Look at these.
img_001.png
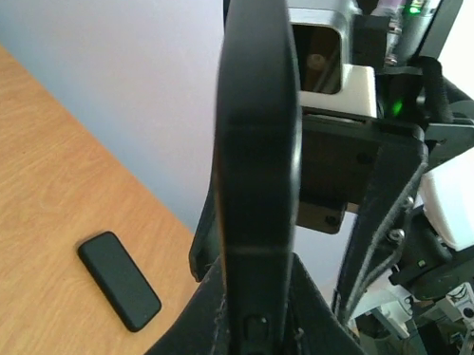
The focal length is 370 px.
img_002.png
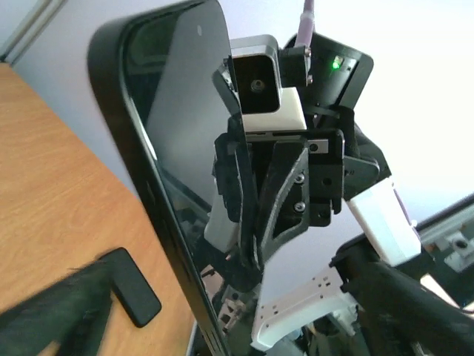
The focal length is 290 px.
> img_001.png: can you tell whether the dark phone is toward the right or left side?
left
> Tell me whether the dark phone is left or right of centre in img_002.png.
left
